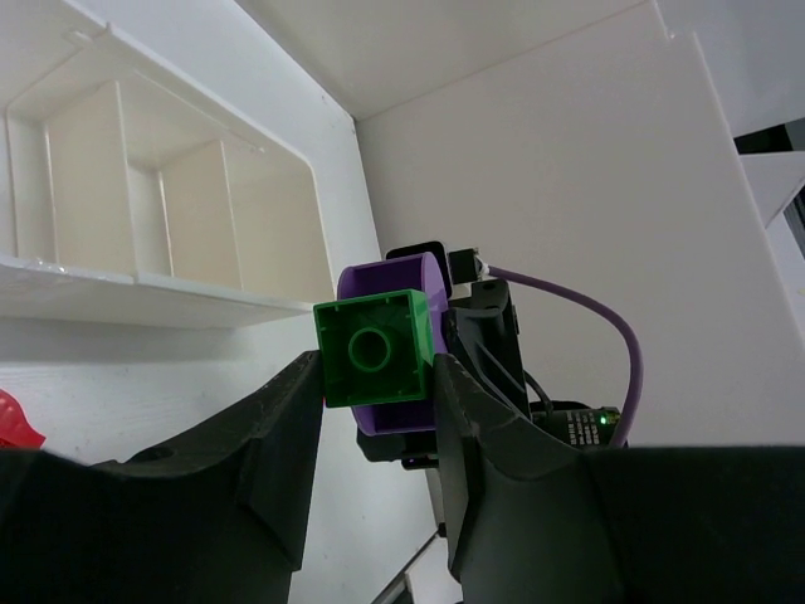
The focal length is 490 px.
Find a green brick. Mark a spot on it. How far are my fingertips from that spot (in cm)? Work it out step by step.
Where the fingertips would meet: at (385, 362), depth ≈ 14.9 cm
Green brick: at (374, 349), depth ≈ 15.2 cm
Forward = object depth - fingertip depth = 15.2 - 14.9 = 0.3 cm
Right of the fingertips ≈ -0.4 cm
Down from the fingertips ≈ -0.4 cm
Straight-line distance = sqrt(forward^2 + right^2 + down^2) = sqrt(0.3^2 + (-0.4)^2 + (-0.4)^2) = 0.6 cm
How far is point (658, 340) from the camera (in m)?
0.70
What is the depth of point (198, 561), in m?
0.06
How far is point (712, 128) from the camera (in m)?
0.71
